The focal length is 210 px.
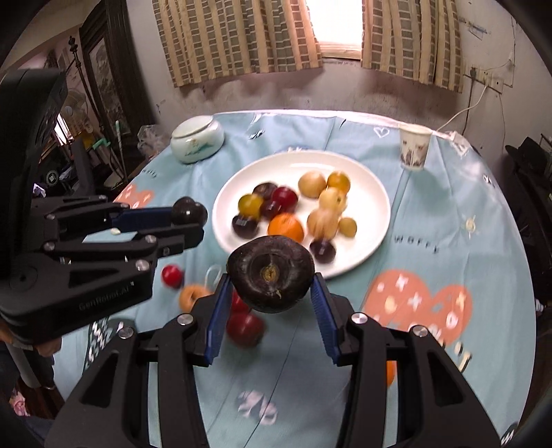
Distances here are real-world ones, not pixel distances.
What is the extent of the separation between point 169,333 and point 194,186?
1.213 ft

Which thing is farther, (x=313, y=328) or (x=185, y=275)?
(x=185, y=275)

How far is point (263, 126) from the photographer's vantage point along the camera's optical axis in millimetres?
527

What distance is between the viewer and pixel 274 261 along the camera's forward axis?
115mm

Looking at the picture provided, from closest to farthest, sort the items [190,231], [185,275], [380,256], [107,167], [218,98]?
[190,231] → [380,256] → [185,275] → [218,98] → [107,167]

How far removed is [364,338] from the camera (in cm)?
6.1

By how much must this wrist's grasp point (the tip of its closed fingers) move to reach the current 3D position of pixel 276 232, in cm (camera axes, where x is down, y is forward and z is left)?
(-2.8, 12.3, -0.3)

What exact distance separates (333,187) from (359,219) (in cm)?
6.1

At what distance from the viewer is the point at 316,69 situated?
800 millimetres

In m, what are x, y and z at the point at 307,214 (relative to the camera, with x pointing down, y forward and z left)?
(-0.016, 0.308, -0.050)

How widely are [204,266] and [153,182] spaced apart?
0.975 feet

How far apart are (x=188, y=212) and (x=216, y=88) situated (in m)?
1.226

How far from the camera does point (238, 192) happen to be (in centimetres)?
34.9

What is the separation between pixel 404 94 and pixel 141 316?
119.2cm

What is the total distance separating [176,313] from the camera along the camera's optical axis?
238 mm

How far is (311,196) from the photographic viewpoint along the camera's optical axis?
0.317 metres

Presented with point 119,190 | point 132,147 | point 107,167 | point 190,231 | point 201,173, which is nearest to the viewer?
point 190,231

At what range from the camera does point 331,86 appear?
845mm

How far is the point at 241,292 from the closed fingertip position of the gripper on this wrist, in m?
0.026

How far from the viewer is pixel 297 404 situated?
0.155 meters

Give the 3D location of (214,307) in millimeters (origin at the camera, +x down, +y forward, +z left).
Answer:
(35, 83, 25)

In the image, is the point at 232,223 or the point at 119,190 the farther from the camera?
the point at 119,190

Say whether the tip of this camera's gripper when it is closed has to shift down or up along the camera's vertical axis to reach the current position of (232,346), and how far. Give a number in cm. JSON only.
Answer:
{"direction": "down", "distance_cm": 9.8}

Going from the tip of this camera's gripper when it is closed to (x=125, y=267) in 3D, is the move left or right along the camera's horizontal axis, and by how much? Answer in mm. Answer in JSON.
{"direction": "left", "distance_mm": 65}

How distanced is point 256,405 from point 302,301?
13.1 centimetres

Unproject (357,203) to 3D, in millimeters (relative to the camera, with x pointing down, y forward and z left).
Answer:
(-33, 303, -128)

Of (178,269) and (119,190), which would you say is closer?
(178,269)
